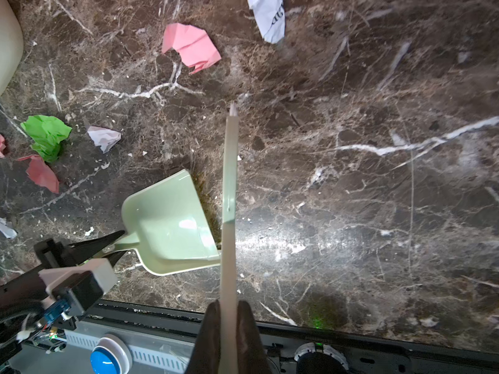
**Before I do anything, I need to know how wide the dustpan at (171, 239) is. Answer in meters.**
0.15m, roughly.

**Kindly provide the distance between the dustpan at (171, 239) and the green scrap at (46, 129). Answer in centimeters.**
My estimate is 28cm.

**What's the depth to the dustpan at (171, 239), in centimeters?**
The camera is 33cm from the dustpan at (171, 239).

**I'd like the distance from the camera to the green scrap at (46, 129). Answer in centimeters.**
I'd say 36cm.

